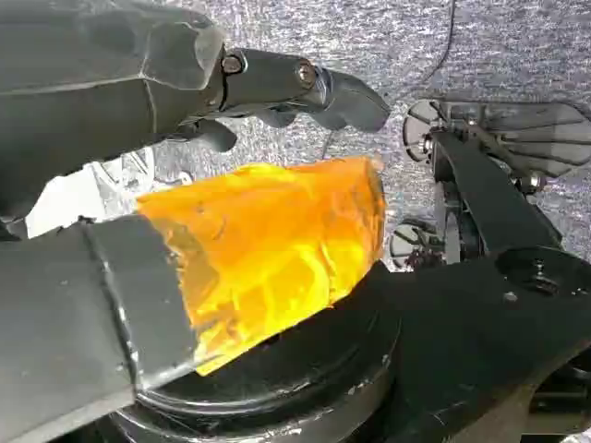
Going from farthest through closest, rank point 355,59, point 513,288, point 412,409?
point 355,59, point 513,288, point 412,409

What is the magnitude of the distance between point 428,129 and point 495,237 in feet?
1.282

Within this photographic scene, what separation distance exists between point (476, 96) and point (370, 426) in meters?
0.568

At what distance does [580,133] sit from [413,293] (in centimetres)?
46.8

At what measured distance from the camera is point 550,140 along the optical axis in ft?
1.791

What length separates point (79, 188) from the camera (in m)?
1.337

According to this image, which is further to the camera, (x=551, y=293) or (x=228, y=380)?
(x=551, y=293)

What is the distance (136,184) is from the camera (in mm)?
1174

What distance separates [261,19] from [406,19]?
0.284 m

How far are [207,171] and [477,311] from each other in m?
0.866

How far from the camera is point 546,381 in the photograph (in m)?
0.205

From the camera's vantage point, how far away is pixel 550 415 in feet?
0.643

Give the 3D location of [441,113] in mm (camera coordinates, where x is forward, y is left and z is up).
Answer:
(615, -225, 166)

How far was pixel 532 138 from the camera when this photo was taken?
556 mm

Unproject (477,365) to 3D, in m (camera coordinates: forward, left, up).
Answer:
(0.175, -0.080, -0.063)

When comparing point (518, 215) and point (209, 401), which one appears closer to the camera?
point (209, 401)

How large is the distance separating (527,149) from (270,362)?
57.2cm

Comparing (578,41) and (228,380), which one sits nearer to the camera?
(228,380)

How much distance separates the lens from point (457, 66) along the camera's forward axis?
0.589m

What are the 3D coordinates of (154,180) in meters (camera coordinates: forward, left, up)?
(1.118, 0.402, 0.117)

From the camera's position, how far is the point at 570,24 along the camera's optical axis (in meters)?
0.500

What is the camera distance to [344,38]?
67.2cm

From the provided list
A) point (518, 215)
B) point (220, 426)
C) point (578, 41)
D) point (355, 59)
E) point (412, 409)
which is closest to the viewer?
point (220, 426)
